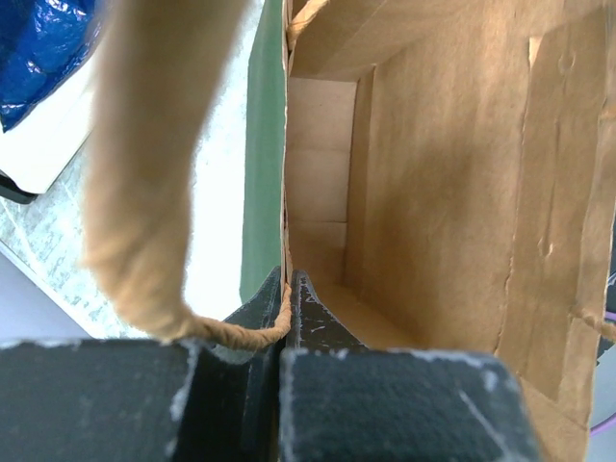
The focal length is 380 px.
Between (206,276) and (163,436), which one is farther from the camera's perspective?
(206,276)

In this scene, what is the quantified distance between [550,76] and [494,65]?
30mm

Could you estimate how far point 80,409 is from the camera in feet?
0.101

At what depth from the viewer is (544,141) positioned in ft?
0.541

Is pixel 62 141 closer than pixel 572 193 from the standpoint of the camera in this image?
No

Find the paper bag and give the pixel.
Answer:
[433, 192]

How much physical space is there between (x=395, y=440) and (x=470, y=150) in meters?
0.195

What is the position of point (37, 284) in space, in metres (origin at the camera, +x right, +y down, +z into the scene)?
(-0.311, 0.059, 0.429)

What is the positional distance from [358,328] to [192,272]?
22.9 cm

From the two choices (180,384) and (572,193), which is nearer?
(180,384)

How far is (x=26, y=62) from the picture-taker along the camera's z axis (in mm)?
345

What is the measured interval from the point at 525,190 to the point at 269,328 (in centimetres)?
14.4

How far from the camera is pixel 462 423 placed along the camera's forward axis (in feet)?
0.099

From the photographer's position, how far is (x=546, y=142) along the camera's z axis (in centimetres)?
16.4

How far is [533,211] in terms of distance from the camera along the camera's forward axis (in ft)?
0.551

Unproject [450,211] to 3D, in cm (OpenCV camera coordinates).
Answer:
(8.0, -1.2, 20.9)

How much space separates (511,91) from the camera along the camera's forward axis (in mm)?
177

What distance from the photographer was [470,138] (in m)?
0.197
